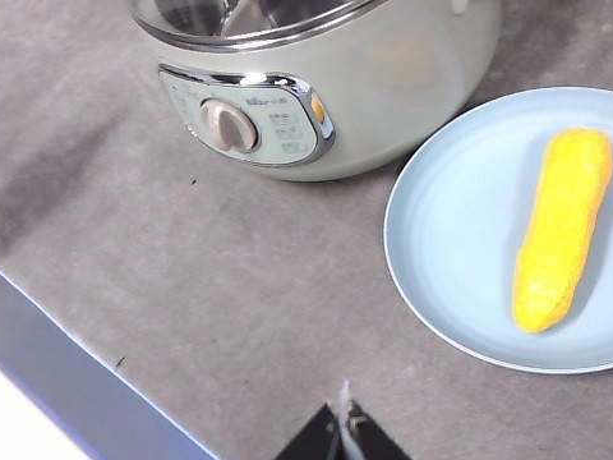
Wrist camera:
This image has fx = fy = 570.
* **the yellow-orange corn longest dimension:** 129 millimeters
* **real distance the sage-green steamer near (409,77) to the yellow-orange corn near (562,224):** 126 millimeters
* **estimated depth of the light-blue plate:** 375 millimeters
